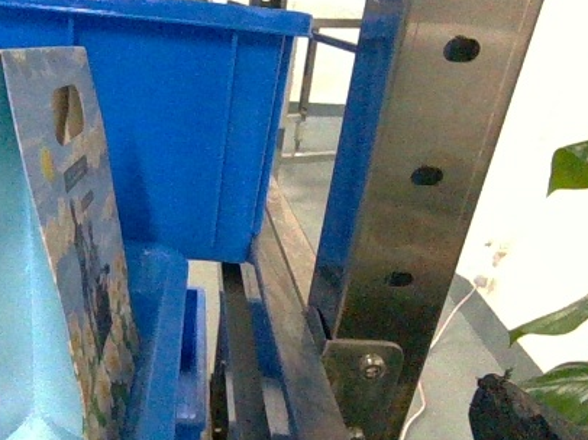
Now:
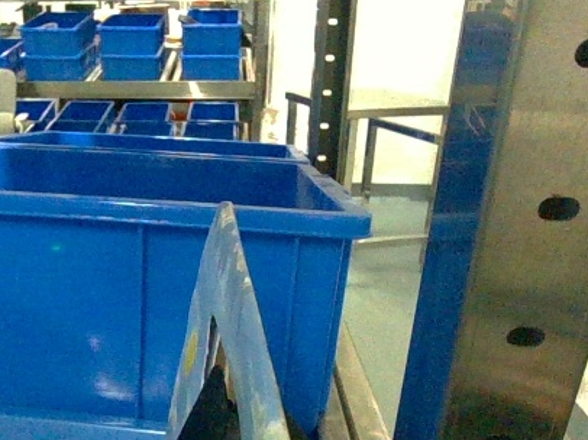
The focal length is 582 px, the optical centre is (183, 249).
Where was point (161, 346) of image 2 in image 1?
hidden
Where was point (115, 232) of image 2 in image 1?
[42, 22]
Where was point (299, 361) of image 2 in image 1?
[233, 177]
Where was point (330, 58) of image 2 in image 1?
out of view
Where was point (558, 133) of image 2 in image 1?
out of view
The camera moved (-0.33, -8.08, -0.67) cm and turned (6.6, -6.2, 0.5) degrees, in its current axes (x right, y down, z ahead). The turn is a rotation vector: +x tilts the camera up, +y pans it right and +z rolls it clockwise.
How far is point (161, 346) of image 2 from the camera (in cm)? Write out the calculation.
Match in image 1: hidden, so can't triangulate
Estimated depth ~ 37.7 cm
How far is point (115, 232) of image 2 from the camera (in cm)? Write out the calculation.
Match in image 1: (42, 22)
Lens distortion: small
Corrected for the turn = (42, 22) rotated by (-6.6, 6.2, -0.5) degrees = (110, 101)
Disparity in y = 101 - 232 = -131 px
Pixels from centre = 101 - 249 = -148 px
Depth = (focal length * move down - pixels from centre * move ahead) / disparity = (582 * (-8.08) - (-148) * (-0.67)) / (-131) = (-4702.56 - 99.16) / (-131) = -4801.72 / (-131) = 36.7 cm
